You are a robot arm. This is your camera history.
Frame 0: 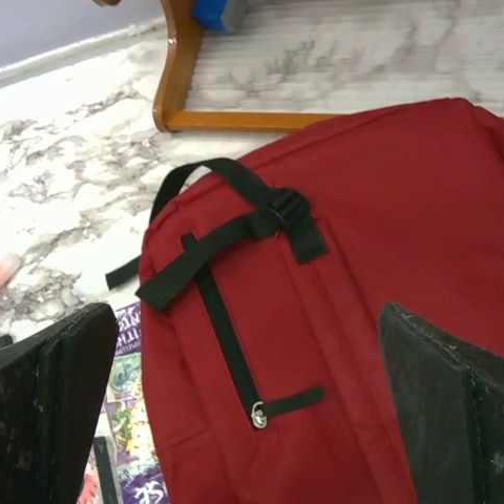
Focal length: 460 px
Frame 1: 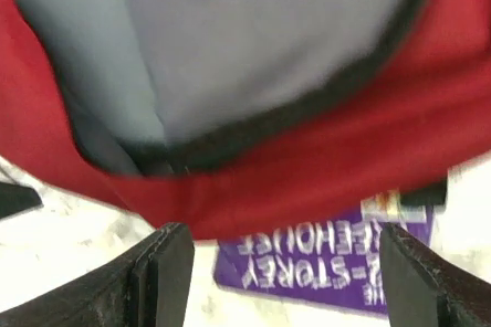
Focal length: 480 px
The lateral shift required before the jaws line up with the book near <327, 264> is 2.2 centimetres right.
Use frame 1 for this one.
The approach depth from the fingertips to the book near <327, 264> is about 6.9 centimetres.
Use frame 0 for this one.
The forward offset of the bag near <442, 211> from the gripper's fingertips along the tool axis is 16.6 centimetres.
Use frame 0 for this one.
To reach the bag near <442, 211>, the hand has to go right.
